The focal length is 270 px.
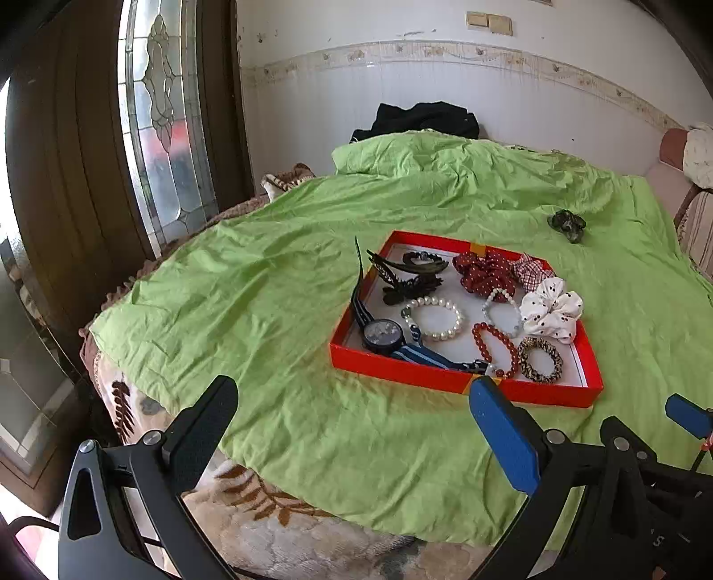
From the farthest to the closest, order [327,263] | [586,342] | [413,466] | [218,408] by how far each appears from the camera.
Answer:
[327,263] → [586,342] → [413,466] → [218,408]

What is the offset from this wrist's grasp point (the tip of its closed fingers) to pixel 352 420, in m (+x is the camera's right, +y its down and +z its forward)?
(-0.001, 0.058, 0.065)

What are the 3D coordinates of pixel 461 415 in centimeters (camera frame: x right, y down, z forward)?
(8.5, 9.3, 19.1)

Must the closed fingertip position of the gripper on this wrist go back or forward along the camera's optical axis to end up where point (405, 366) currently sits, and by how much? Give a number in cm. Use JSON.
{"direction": "forward", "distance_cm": 8.2}

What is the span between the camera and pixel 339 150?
30.64 inches

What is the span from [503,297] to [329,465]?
269 millimetres

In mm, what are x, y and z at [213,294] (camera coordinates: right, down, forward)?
(-182, -5, 322)

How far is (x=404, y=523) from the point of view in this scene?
0.133 m

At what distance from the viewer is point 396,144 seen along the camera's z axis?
2.243ft

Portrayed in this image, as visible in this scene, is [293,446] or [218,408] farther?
[293,446]

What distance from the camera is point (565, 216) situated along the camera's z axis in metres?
0.480

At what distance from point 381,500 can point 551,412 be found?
0.164m

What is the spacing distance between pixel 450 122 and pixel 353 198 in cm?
47.2

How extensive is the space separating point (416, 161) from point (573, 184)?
464 millimetres

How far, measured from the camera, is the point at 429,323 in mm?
285

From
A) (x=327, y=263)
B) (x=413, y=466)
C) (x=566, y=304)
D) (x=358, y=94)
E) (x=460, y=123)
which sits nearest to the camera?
(x=413, y=466)

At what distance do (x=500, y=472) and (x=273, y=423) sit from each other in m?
0.177

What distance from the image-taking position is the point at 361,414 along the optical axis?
0.198 m

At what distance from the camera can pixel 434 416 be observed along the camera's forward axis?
0.194 m

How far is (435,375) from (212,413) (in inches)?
6.80

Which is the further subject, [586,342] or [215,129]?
[215,129]

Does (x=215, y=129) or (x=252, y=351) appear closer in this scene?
(x=252, y=351)

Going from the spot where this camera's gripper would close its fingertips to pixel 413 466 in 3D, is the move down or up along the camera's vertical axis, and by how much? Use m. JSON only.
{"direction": "down", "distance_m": 0.083}

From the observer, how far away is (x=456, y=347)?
0.834 feet

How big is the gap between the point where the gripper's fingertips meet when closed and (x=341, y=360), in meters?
0.108

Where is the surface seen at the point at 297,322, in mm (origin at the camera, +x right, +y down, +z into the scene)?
(-62, 26, 289)

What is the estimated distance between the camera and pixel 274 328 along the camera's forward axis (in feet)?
0.913
